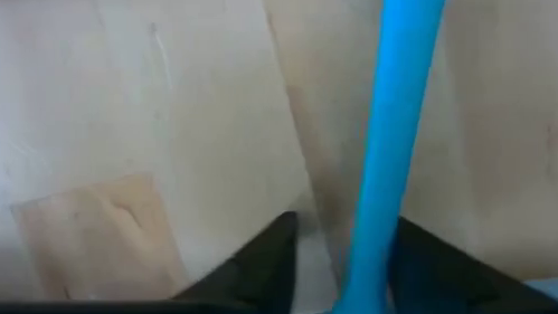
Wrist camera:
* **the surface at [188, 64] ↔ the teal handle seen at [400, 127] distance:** 5.9 cm
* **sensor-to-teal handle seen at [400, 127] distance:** 8.8 cm
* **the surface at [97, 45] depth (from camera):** 10.0 cm
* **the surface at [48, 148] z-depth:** 10.6 cm
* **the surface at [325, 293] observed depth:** 11.2 cm
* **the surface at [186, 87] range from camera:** 10.2 cm
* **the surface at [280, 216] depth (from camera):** 10.4 cm
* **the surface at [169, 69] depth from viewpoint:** 10.1 cm
